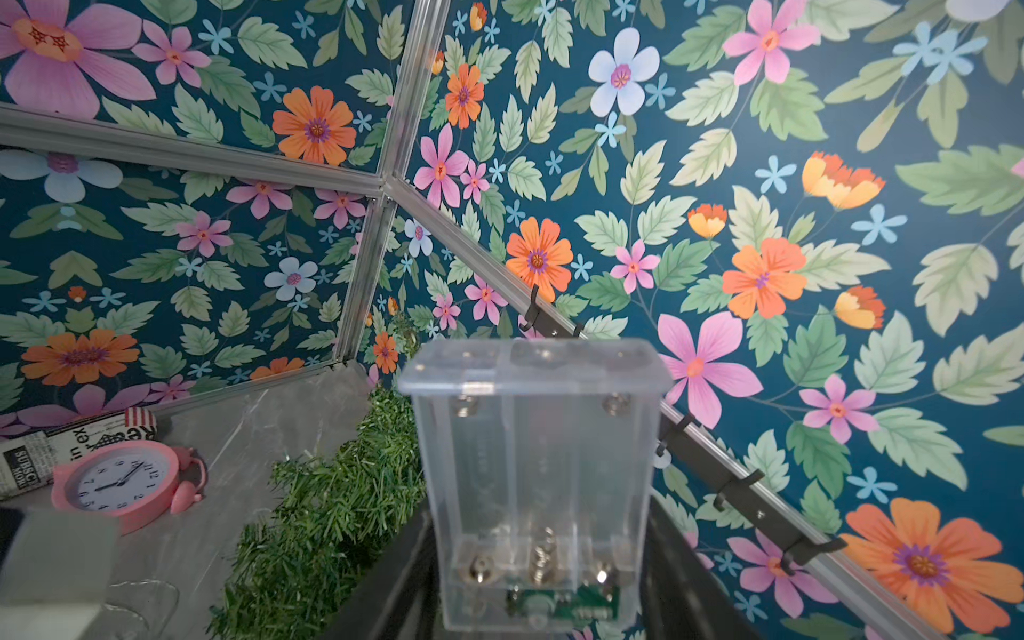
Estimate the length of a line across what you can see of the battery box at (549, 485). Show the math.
Actual size ≈ 4.7 cm
Opposite edges: (426, 483), (650, 487)
Size in the image = sqrt((650 - 426)^2 + (487 - 483)^2) = 224 px
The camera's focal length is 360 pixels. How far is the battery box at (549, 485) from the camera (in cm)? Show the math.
Depth = focal length * actual size / size in the image = 360 * 4.7 / 224 = 7.6 cm
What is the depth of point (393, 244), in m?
0.726
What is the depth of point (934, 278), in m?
0.291
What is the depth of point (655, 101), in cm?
40.2
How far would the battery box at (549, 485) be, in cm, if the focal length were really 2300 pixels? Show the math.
Depth = focal length * actual size / size in the image = 2300 * 4.7 / 224 = 48.3 cm
